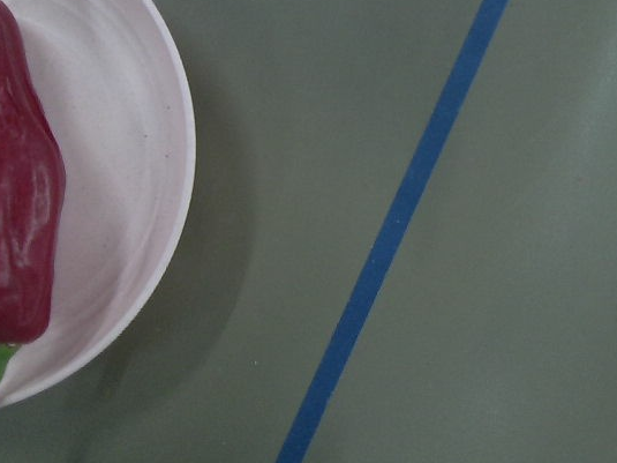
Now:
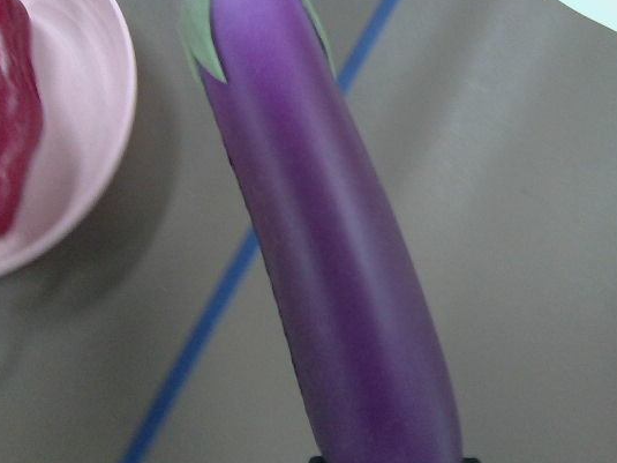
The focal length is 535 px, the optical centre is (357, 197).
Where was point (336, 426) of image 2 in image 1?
moved
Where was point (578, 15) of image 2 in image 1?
out of view
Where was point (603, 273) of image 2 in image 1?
out of view
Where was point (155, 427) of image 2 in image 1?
out of view
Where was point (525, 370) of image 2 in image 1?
out of view
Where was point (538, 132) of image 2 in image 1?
out of view
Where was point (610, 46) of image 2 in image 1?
out of view
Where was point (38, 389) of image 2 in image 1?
out of view
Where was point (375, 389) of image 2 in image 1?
out of view
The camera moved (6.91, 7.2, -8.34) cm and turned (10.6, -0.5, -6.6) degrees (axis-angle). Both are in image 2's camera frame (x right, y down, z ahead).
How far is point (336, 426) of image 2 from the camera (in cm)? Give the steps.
Same point in image 1: it moved, so can't triangulate
Depth: about 9.9 cm
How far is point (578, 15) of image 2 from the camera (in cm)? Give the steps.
Same point in image 1: out of view, so can't triangulate
Depth: about 33.4 cm
